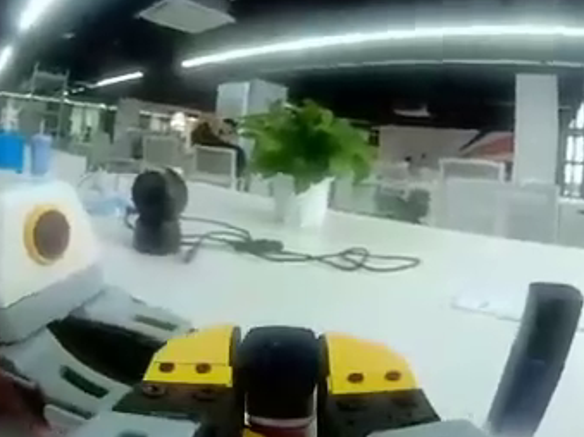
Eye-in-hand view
[INFO] range to the spot at (572,12): 2.33 m.
[INFO] range to the spot at (533,293): 0.16 m.
[INFO] range to the spot at (131,396): 0.07 m.
[INFO] range to the spot at (414,150): 4.74 m.
[INFO] range to the spot at (133,7): 3.45 m.
